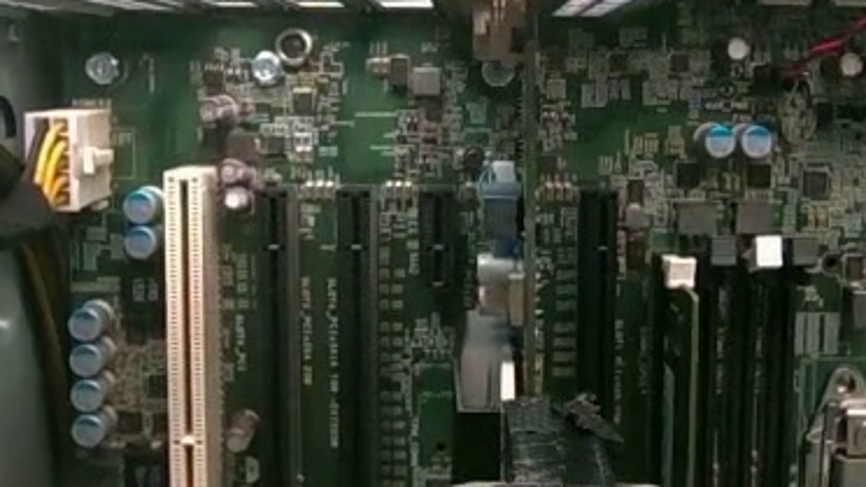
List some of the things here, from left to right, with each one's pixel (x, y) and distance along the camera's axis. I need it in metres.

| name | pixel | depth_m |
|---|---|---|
| blue capacitor | [87, 394] | 0.229 |
| blue capacitor | [89, 360] | 0.228 |
| white power connector | [89, 161] | 0.214 |
| blue capacitor | [89, 429] | 0.229 |
| blue capacitor | [94, 318] | 0.228 |
| blue capacitor | [140, 243] | 0.227 |
| blue capacitor | [143, 206] | 0.227 |
| black memory slot | [597, 210] | 0.233 |
| blue capacitor | [718, 140] | 0.229 |
| blue capacitor | [757, 140] | 0.230 |

